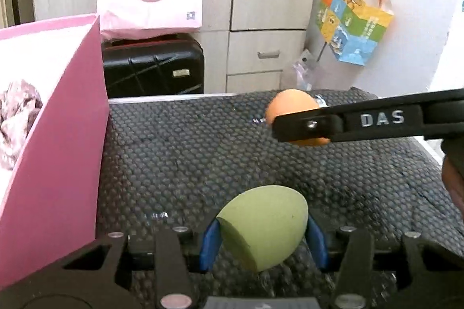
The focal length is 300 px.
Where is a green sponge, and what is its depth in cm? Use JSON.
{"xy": [262, 224], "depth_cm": 12.5}
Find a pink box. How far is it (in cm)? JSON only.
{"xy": [46, 217], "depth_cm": 9.8}
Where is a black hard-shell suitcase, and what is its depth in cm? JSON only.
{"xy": [168, 65], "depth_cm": 79.2}
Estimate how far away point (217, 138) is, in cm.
28.7
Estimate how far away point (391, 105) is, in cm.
12.1
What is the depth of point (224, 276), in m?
0.175
